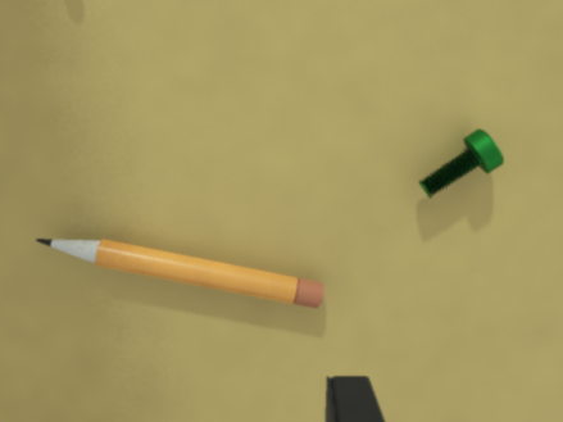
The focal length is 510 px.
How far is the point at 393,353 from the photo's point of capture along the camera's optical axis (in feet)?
0.716

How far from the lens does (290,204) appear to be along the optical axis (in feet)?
0.642

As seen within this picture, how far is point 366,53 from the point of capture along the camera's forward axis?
17.8 cm

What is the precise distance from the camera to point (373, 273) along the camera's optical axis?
0.674 feet

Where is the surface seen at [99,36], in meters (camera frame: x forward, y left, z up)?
(0.176, 0.061, 0.058)

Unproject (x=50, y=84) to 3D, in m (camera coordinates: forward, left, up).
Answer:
(0.180, 0.080, 0.044)

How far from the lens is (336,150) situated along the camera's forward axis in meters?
0.189

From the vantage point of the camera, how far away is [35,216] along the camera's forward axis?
0.644 feet

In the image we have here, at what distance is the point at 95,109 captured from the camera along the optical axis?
183mm

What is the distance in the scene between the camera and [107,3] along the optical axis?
0.565ft

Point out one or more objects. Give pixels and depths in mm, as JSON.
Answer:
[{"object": "bolt", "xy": [464, 162], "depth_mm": 180}, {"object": "pen", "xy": [193, 271], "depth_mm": 194}]
